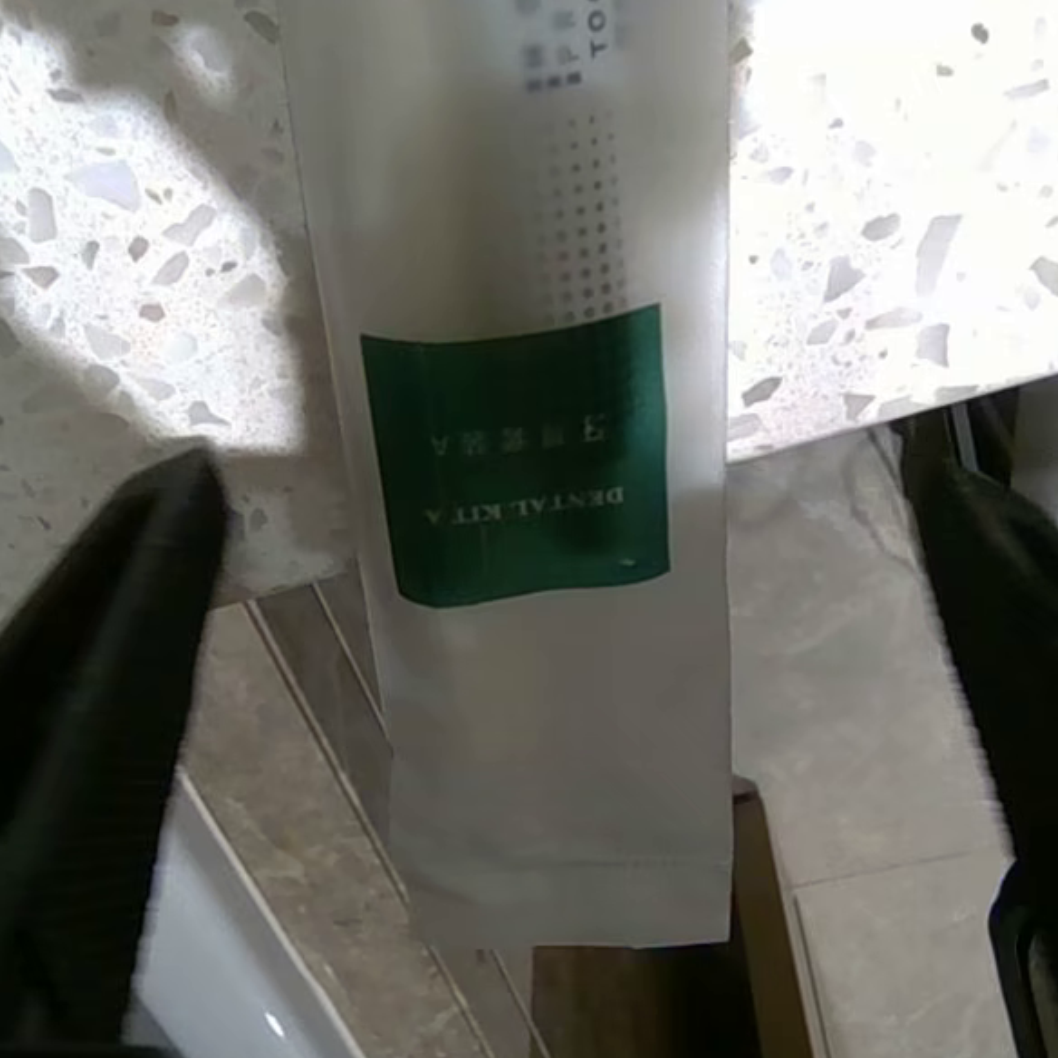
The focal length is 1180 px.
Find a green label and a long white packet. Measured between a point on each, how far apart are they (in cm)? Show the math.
Green label: pixel (515, 419), depth ≈ 10.9 cm
Long white packet: pixel (506, 15), depth ≈ 9.7 cm
Offset across the image ≈ 3.2 cm
Depth offset = 10.9 - 9.7 = 1.2 cm
Total distance = √(offset across the image² + depth offset²) = √(3.2² + 1.2²) = 3.4 cm
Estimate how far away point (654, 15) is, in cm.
10.0
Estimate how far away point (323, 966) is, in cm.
55.7
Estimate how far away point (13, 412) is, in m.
0.125
